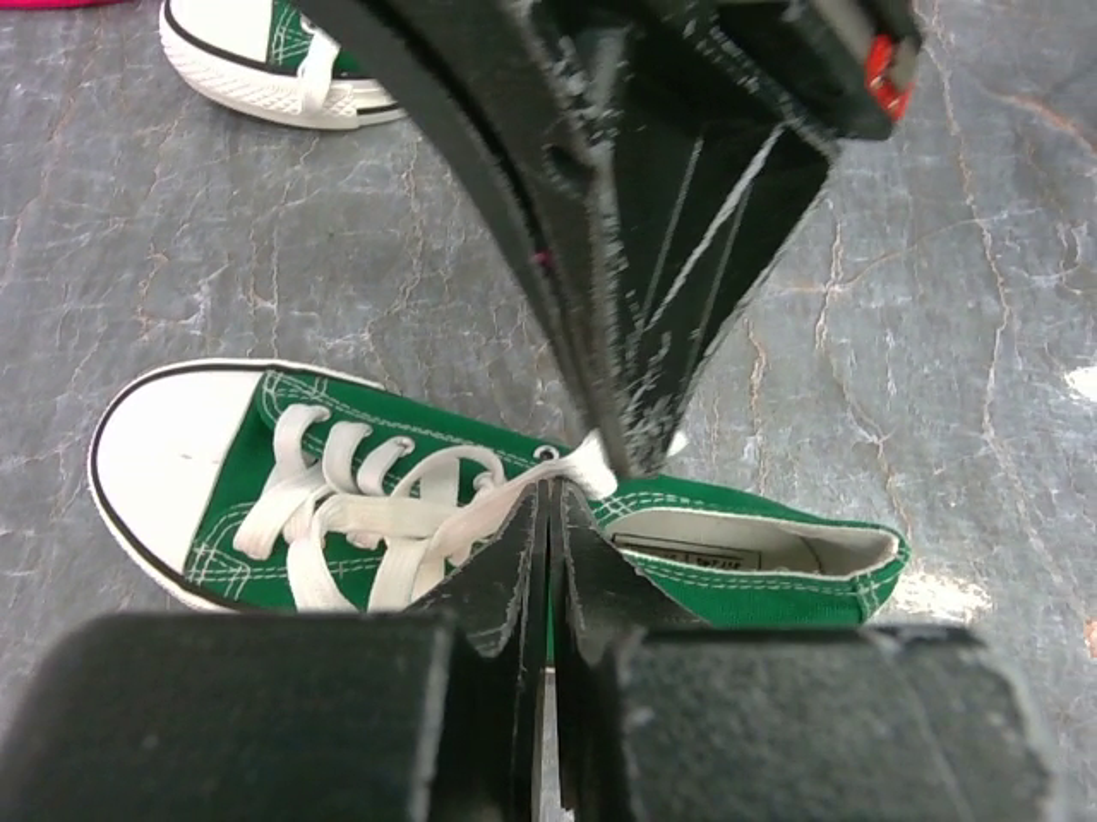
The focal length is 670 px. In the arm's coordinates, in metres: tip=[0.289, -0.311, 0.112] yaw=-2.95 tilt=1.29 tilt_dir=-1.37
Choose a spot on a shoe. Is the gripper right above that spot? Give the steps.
Shoe: at (252, 55)
Spot straight below the gripper: (566, 578)
Gap right in the picture ~ -0.135 m
Gap up in the picture ~ 0.219 m
Picture right, in the arm's axes = (cos(yaw), sin(yaw)) = (cos(-2.95), sin(-2.95)) = (-0.982, -0.190)
Picture up, in the arm's axes = (-sin(yaw), cos(yaw)) = (0.190, -0.982)
Move = gap right * picture right + gap up * picture up = -0.135 * (-0.982, -0.190) + 0.219 * (0.190, -0.982) = (0.174, -0.189) m
New position = tip + move = (0.289, -0.311) + (0.174, -0.189) = (0.463, -0.500) m
Distance to move = sqrt(0.174**2 + (-0.189)**2) = 0.257 m
Lined up (within 0.02 m)? 0.257 >= 0.02, so no
